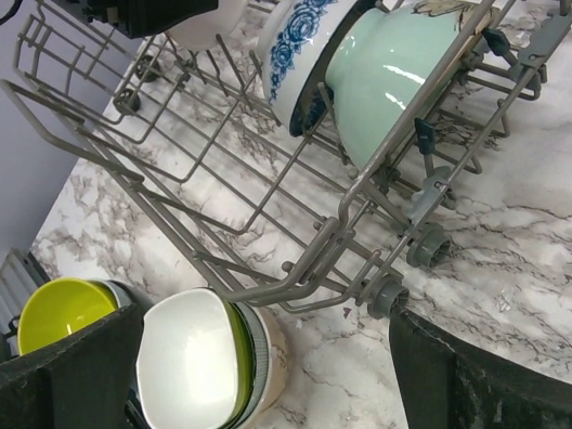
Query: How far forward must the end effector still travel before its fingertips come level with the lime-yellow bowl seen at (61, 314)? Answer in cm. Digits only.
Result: 15.3
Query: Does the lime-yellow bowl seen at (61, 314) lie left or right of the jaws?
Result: left
